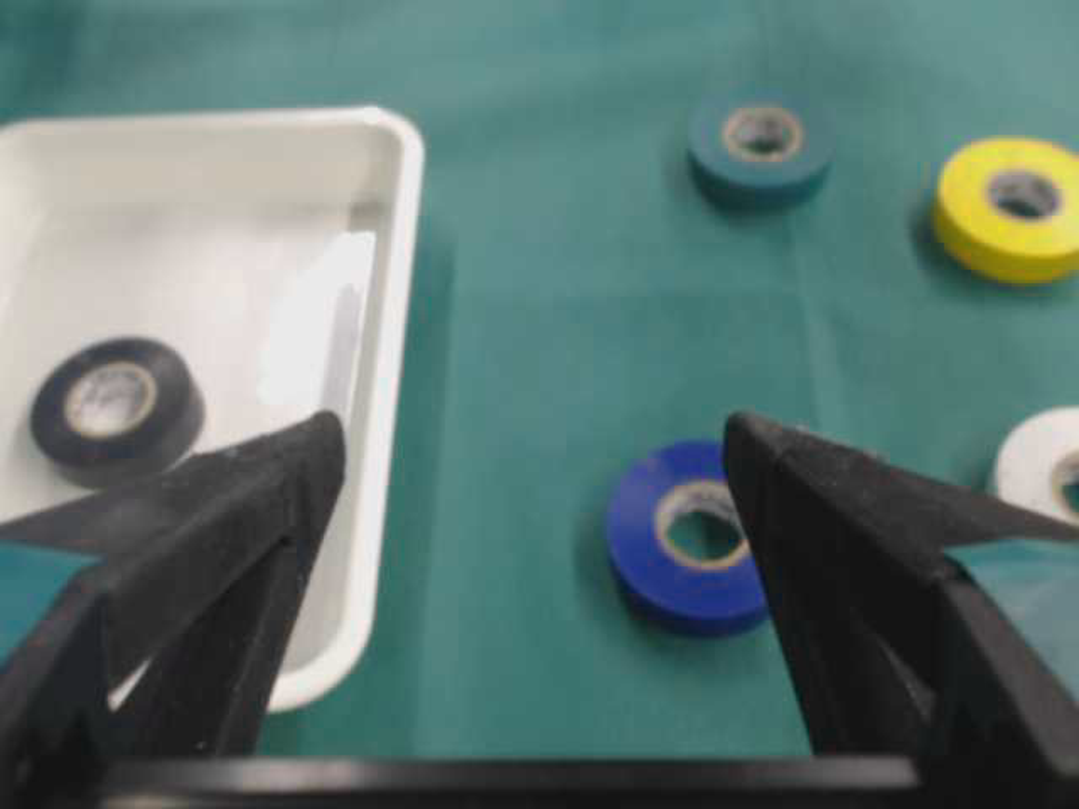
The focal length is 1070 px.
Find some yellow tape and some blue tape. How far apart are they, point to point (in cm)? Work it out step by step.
Yellow tape: pixel (1005, 206), depth ≈ 49.7 cm
Blue tape: pixel (735, 181), depth ≈ 50.9 cm
Difference in the image plane ≈ 12.4 cm
Depth difference = 50.9 - 49.7 = 1.2 cm
Total distance = √(difference in the image plane² + depth difference²) = √(12.4² + 1.2²) = 12.5 cm
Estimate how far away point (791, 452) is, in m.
0.138
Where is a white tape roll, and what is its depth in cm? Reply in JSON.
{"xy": [1036, 471], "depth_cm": 40.9}
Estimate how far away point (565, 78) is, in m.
0.584
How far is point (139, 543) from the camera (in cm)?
10.4
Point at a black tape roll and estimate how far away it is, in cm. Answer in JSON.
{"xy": [118, 413], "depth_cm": 45.1}
